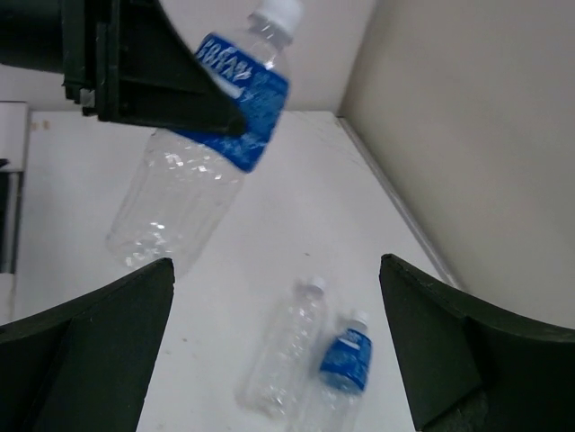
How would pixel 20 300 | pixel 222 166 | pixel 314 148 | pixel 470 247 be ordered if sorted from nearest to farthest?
pixel 222 166 → pixel 20 300 → pixel 470 247 → pixel 314 148

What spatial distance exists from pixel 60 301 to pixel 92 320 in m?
0.491

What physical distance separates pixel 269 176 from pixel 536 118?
0.482 m

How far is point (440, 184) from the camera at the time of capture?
0.740 m

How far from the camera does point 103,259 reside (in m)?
0.543

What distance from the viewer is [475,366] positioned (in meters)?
0.073

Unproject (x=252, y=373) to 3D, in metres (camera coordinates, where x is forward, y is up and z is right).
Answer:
(0.491, -0.216, -0.052)

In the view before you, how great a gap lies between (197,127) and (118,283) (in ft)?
0.438

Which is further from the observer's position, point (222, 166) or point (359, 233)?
point (359, 233)

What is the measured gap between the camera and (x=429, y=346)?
9.7 centimetres

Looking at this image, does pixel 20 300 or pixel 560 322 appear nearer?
pixel 20 300

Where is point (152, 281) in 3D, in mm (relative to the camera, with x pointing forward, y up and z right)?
(125, -22, -48)

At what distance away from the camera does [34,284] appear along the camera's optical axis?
1.619 feet

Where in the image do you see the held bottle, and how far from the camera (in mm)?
(207, 143), 229 mm

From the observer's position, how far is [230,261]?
59.6 cm

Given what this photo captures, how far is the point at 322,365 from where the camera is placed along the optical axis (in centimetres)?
48.3

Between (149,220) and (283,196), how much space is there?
1.588ft

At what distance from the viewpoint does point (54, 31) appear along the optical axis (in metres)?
0.185
